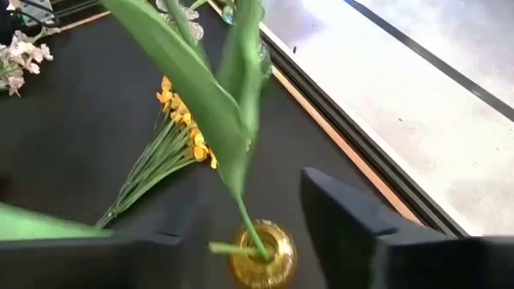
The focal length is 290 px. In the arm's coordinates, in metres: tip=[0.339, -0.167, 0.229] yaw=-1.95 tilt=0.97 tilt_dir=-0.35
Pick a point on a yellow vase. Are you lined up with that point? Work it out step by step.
Yellow vase: pixel (260, 272)
Where the gripper would land if lowered vertically: (259, 260)
Gap right in the image ≈ 0.000 m
Gap up in the image ≈ -0.009 m
Image right, in the arm's axes = (cos(yaw), sin(yaw)) = (cos(-1.95), sin(-1.95)) = (-0.370, -0.929)
Image up, in the arm's axes = (-sin(yaw), cos(yaw)) = (0.929, -0.370)
Move = gap right × image right + gap up × image up = 0.000 × (-0.370, -0.929) + (-0.009) × (0.929, -0.370) = (-0.008, 0.003) m
Goal = tip + move = (0.339, -0.167) + (-0.008, 0.003) = (0.331, -0.164) m
Distance to move = √((-0.008)² + 0.003²) = 0.009 m
Lined up (within 0.02 m)? 0.009 < 0.02, so yes
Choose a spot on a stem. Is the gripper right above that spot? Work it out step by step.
Stem: pixel (258, 245)
Where the gripper would land if lowered vertically: (259, 260)
Gap right in the image ≈ -0.001 m
Gap up in the image ≈ 0.010 m
Image right, in the arm's axes = (cos(yaw), sin(yaw)) = (cos(-1.95), sin(-1.95)) = (-0.370, -0.929)
Image up, in the arm's axes = (-sin(yaw), cos(yaw)) = (0.929, -0.370)
Move = gap right × image right + gap up × image up = -0.001 × (-0.370, -0.929) + 0.010 × (0.929, -0.370) = (0.010, -0.003) m
Goal = tip + move = (0.339, -0.167) + (0.010, -0.003) = (0.349, -0.170) m
Distance to move = √(0.010² + (-0.003)²) = 0.010 m
Lined up (within 0.02 m)? 0.010 < 0.02, so yes
